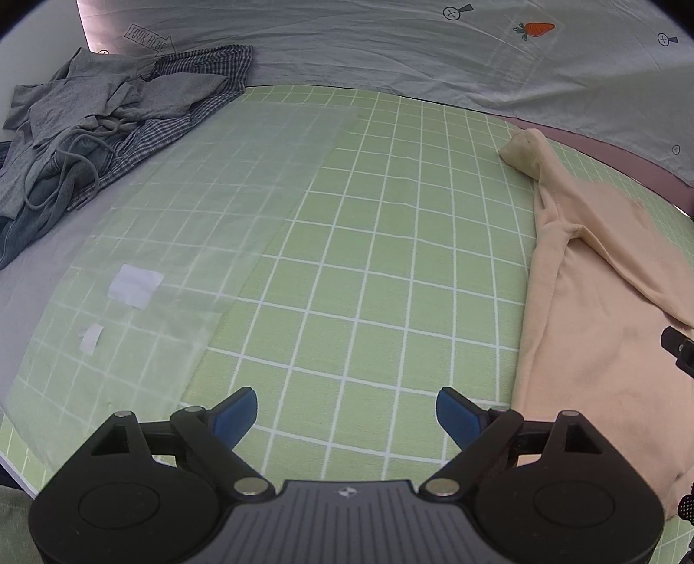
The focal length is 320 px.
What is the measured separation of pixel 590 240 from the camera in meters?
0.281

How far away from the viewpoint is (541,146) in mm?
294

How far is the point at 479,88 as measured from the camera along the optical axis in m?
0.427

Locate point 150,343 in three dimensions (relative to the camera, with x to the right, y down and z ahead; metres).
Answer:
(-0.158, 0.024, 0.226)

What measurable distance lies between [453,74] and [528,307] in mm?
449

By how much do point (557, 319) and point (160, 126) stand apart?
570 mm

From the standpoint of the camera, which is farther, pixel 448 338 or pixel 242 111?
pixel 242 111

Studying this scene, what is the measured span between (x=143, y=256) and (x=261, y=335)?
0.526ft

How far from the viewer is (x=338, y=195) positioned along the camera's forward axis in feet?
1.037

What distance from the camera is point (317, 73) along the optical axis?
466 millimetres

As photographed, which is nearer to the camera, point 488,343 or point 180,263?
point 488,343

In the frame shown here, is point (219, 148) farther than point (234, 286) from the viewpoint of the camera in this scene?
Yes

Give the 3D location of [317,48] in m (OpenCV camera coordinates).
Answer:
(-0.051, -0.479, 0.435)

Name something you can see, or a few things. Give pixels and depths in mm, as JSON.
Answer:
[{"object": "translucent plastic sheet", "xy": [208, 208], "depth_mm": 305}, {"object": "mat", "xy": [369, 243], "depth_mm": 283}]

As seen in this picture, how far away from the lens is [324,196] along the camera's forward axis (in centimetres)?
31.4

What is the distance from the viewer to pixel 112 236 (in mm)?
287

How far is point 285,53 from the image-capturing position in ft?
1.467

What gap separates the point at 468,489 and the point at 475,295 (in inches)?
8.87
